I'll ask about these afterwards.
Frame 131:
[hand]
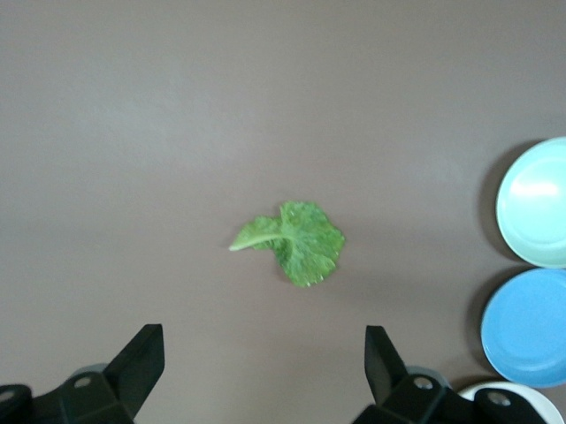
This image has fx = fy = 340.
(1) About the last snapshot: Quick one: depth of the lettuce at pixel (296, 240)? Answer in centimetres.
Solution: 52.5
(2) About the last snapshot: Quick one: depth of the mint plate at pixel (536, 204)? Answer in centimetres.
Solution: 53.0
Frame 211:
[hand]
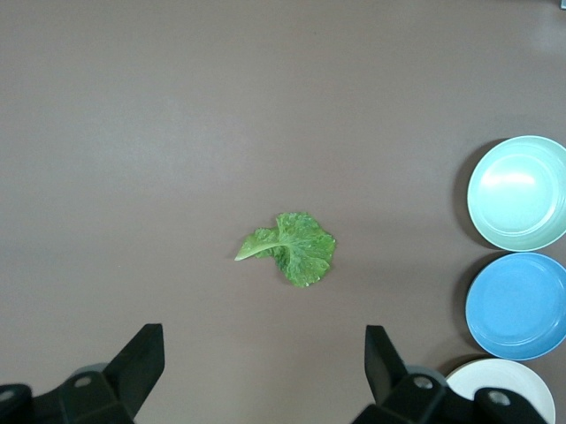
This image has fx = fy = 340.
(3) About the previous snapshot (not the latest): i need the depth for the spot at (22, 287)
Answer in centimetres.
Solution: 54.8
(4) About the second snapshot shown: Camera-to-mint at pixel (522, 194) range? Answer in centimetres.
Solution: 59.5
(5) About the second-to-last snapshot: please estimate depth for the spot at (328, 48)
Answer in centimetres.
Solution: 50.8
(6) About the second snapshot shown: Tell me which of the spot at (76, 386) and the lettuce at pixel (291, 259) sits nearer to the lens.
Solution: spot at (76, 386)
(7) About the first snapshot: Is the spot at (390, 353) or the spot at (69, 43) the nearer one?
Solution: spot at (390, 353)
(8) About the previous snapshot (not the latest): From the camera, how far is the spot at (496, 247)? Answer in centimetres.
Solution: 54.7
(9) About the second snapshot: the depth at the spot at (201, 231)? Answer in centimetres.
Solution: 61.0
